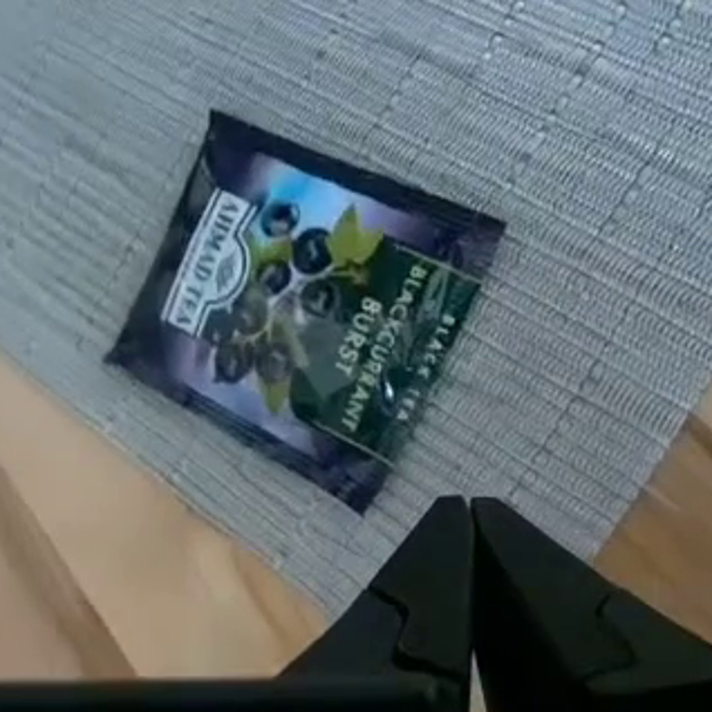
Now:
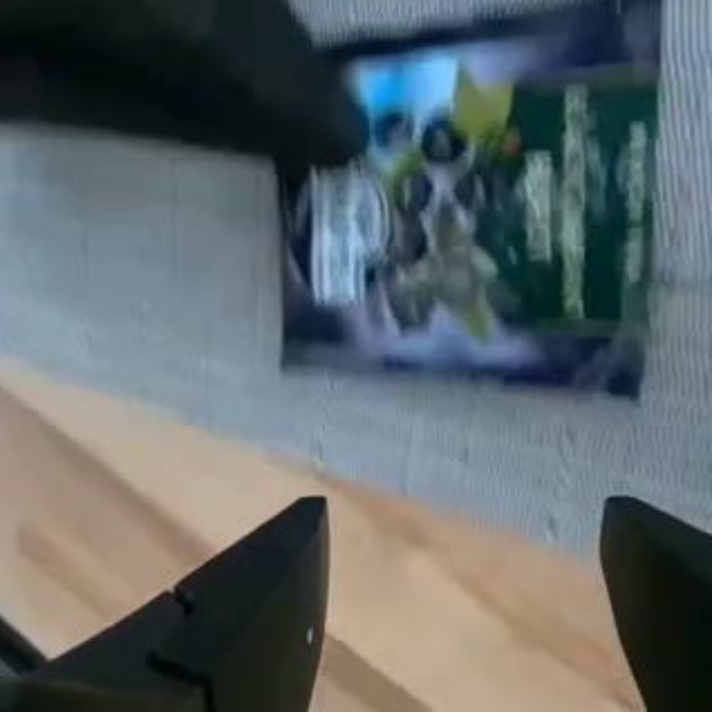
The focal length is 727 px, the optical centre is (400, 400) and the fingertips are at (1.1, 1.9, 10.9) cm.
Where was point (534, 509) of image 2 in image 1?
[270, 538]
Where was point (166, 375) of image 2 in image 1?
[5, 306]
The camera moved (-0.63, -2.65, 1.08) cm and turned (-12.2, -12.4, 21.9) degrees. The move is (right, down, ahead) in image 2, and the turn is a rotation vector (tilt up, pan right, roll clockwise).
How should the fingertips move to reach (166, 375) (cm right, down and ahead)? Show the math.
Same point in image 1: (5, 306)
Lens distortion: small
Corrected for the turn = (5, 306) rotated by (12.2, 12.4, -21.9) degrees = (145, 281)
Shift in y = 281 − 375 = -94 px
Pixels from centre = 281 − 400 = -119 px
Depth = (focal length × move down − pixels from centre × move ahead) ÷ shift = (727 × (-2.65) − (-119) × 1.08) ÷ (-94) = (-1926.55 − (-128.52)) ÷ (-94) = -1798.03 ÷ (-94) = 19.1 cm
Right of the camera = (x − centre x) × depth ÷ focal length = (166 − 400) × 19.1 ÷ 727 = -6.1 cm
Down from the camera = (y − centre y) × depth ÷ focal length = (375 − 400) × 19.1 ÷ 727 = -0.7 cm
Offset = (right, down, depth) − fingertips = (-6.1, -0.7, 19.1) − (1.1, 1.9, 10.9) = (-7.2, -2.6, 8.2) cm
Would the fingertips close on that exact spot? no
